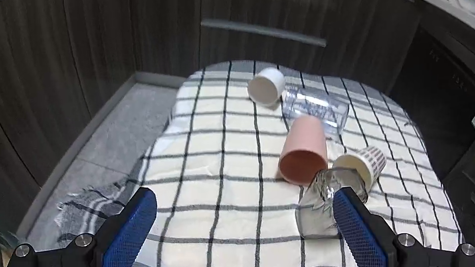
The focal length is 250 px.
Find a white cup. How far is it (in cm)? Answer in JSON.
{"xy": [266, 88], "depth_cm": 49.2}
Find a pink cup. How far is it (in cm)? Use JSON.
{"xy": [303, 156], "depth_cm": 34.9}
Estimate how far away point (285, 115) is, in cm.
49.3
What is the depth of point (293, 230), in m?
0.309
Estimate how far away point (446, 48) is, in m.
0.660
